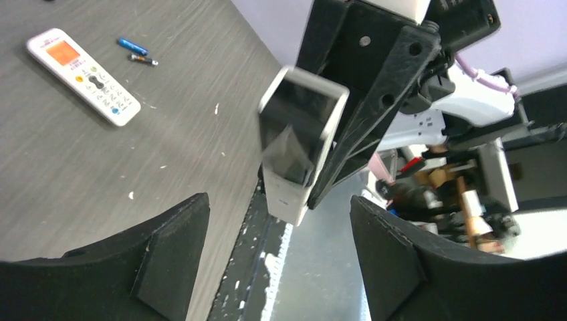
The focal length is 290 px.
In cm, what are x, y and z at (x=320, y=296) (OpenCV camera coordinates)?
(8.4, 30.7, 65.4)

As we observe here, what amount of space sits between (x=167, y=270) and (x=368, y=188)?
3.036 feet

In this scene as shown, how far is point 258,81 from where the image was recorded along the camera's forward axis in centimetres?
67.9

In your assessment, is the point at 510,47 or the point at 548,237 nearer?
the point at 510,47

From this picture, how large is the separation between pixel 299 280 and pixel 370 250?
543mm

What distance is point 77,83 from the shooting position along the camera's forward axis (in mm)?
352

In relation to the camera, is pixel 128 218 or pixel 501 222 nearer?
pixel 128 218

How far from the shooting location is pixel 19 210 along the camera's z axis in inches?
11.79

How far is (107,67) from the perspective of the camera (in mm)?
409

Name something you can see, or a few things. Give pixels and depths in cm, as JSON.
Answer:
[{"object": "batteries", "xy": [132, 46], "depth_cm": 43.7}]

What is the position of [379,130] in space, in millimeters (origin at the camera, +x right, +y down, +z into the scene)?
(69, -22, 207)

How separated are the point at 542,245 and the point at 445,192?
1.049 m

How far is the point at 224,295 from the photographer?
1.524 feet

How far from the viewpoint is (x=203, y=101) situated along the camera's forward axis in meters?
0.532

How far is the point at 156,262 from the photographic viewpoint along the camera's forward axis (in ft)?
0.284

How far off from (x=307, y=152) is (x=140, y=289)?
69 mm

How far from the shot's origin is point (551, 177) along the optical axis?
3377 millimetres

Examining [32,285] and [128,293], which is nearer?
[32,285]
